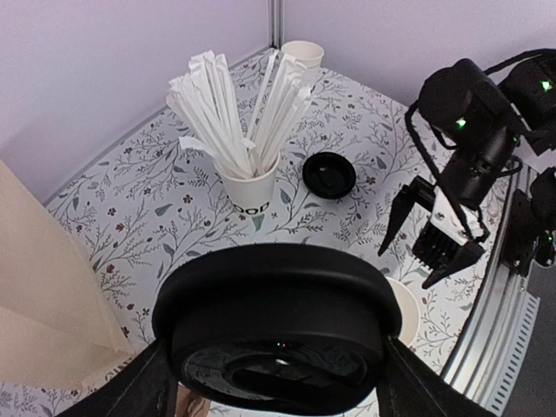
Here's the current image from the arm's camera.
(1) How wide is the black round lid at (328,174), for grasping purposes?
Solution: approximately 9 centimeters
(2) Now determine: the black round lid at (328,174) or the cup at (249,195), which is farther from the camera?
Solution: the black round lid
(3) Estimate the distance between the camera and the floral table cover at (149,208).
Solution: approximately 47 centimeters
